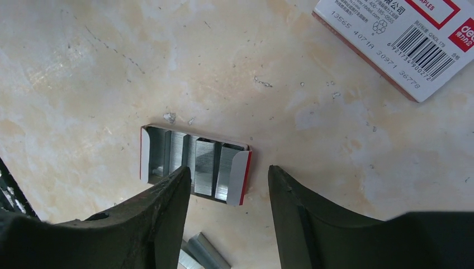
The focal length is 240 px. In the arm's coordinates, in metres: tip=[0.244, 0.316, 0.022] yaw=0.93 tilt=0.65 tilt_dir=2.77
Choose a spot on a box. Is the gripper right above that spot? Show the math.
Box: pixel (410, 36)
Going straight down, the gripper lands at: (230, 169)
Offset right in the image ≈ 0.085 m
Offset up in the image ≈ 0.073 m
Image right, in the arm's axes = (cos(yaw), sin(yaw)) = (cos(0.93), sin(0.93)) = (0.598, 0.802)
Image up, in the arm's axes = (-sin(yaw), cos(yaw)) = (-0.802, 0.598)
Move = offset right · image right + offset up · image up = 0.085 · (0.598, 0.802) + 0.073 · (-0.802, 0.598) = (-0.008, 0.112) m
New position = tip + move = (0.244, 0.316) + (-0.008, 0.112) = (0.236, 0.428) m
Distance to move = √((-0.008)² + 0.112²) = 0.112 m
Lined up (within 0.02 m)? 0.112 ≥ 0.02, so no
